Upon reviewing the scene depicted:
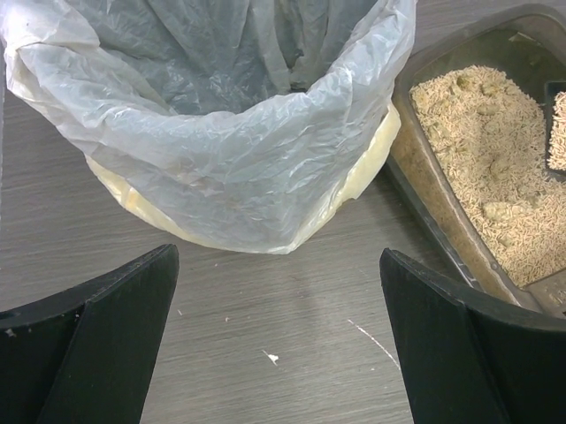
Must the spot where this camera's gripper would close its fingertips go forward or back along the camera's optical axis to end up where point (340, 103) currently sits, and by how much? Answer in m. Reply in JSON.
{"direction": "forward", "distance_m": 0.020}

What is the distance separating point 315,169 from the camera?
0.211m

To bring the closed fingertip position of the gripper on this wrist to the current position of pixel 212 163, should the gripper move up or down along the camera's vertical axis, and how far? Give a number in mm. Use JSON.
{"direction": "up", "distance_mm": 41}

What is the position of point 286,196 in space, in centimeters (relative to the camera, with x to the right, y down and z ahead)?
(0.3, -1.1, 21.5)

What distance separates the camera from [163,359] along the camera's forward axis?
39.3 cm

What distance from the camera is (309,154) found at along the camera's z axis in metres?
0.200

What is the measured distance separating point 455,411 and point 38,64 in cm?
22.5

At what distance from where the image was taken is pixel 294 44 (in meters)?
0.369

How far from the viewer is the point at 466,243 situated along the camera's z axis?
13.11 inches

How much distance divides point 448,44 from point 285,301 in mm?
330

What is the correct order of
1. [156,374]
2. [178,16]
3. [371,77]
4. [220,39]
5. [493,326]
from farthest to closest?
[156,374], [220,39], [178,16], [371,77], [493,326]

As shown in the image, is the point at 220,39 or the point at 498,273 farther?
the point at 220,39

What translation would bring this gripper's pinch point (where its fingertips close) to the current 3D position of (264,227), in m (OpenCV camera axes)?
(-0.009, -0.008, 0.088)

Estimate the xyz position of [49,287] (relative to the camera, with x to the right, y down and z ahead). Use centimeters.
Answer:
(-28.2, 8.9, 41.6)

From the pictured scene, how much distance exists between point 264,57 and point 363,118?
0.743ft

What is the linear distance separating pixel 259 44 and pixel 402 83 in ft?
0.507

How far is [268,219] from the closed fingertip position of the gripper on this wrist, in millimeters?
75

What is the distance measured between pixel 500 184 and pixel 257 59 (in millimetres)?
327

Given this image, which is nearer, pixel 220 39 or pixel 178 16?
pixel 178 16

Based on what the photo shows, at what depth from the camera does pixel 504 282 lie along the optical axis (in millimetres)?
321

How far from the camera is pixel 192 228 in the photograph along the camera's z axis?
305 mm

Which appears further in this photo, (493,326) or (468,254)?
(468,254)

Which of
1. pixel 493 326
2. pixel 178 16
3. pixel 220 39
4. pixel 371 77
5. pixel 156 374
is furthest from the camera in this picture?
pixel 156 374

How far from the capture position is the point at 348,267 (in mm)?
414

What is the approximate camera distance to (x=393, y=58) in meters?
0.179

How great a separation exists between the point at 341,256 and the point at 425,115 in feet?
0.681

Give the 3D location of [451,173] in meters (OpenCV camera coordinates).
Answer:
(0.204, -0.049, 0.415)
